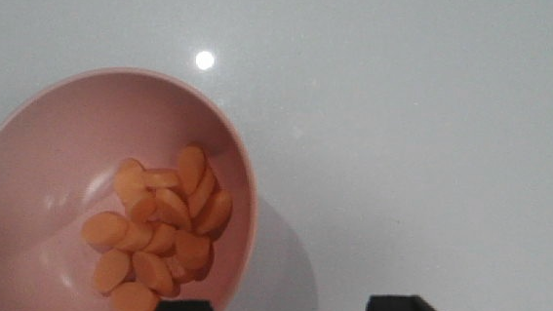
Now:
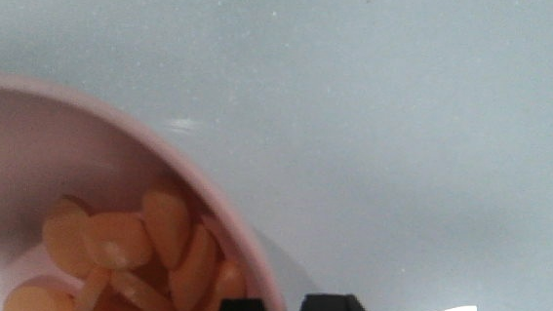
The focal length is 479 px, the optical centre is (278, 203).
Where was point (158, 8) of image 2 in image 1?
[189, 63]
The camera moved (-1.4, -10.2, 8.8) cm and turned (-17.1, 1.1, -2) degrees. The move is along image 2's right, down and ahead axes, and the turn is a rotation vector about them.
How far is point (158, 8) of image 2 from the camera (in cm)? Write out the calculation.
Match in image 1: (189, 63)
Lens distortion: small
Without the rotation = (189, 63) rotated by (17.1, -1.1, 2) degrees = (174, -118)
Disparity in y = -118 - 8 = -126 px
Pixels from centre = -118 - 203 = -321 px
Depth = (focal length × move down - pixels from centre × move ahead) / disparity = (479 × (-10.2) - (-321) × 8.8) / (-126) = (-4885.8 - (-2824.8)) / (-126) = -2061 / (-126) = 16.4 cm
